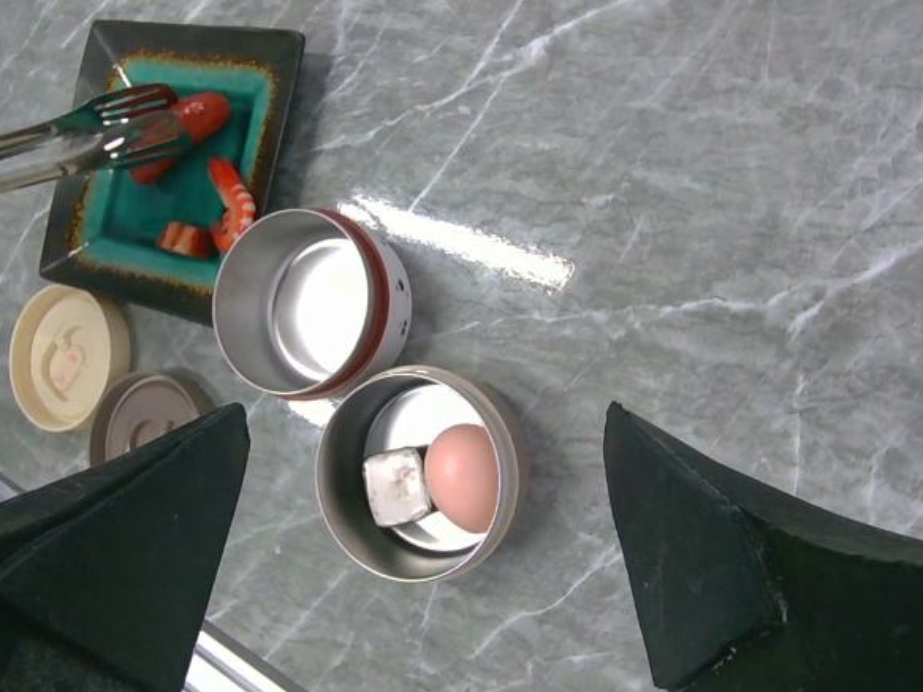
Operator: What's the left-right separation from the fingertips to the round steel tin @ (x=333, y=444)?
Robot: left by 5.9 cm
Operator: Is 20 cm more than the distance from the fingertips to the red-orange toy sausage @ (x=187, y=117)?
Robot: no
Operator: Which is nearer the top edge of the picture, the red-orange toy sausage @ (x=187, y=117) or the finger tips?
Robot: the red-orange toy sausage @ (x=187, y=117)
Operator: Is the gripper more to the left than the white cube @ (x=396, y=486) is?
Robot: no
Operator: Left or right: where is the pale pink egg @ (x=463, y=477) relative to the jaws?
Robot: right
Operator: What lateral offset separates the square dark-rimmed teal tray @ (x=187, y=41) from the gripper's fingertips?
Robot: left by 18.4 cm
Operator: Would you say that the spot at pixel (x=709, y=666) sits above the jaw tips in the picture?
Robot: no
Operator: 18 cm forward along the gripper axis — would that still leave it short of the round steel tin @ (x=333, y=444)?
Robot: no
